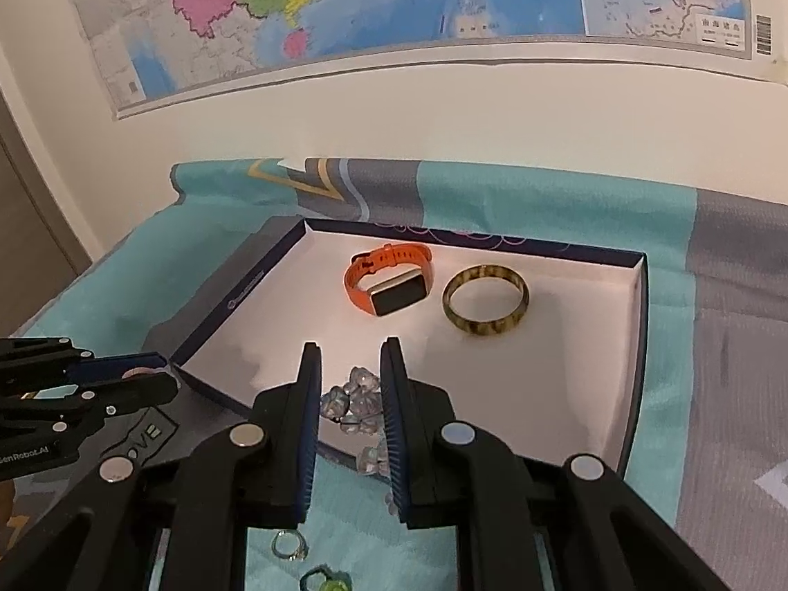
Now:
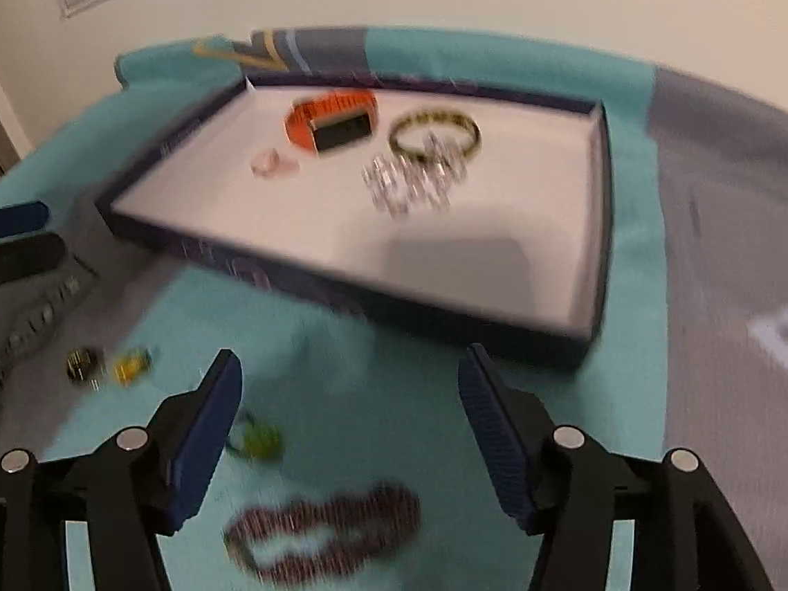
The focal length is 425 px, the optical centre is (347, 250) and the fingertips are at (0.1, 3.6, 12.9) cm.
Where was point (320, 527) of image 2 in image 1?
out of view
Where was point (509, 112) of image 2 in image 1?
[556, 267]
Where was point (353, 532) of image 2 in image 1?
out of view
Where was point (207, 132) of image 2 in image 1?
[270, 279]
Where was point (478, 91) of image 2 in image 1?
[526, 245]
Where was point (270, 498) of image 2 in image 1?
out of view
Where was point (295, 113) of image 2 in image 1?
[353, 267]
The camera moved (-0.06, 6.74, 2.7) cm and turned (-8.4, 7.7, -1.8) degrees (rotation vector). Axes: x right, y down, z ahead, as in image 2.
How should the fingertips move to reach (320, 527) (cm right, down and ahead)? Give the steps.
In image 1: out of view, so can't triangulate
Depth by eye ~ 12.7 cm
Right of the camera ~ -0.9 cm
Down from the camera ~ 9.8 cm
Offset = (right, down, depth) - fingertips = (-0.9, 9.8, 12.7) - (0.1, 3.6, 12.9) = (-1.0, 6.2, -0.2) cm
Between the fingers? no
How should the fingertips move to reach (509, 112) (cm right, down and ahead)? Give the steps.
In image 1: (556, 267)
Lens distortion: too large to triangulate
Depth by eye ~ 26.7 cm
Right of the camera ~ 11.2 cm
Down from the camera ~ -9.5 cm
Offset = (right, down, depth) - fingertips = (11.2, -9.5, 26.7) - (0.1, 3.6, 12.9) = (11.1, -13.1, 13.8) cm
Between the fingers? no
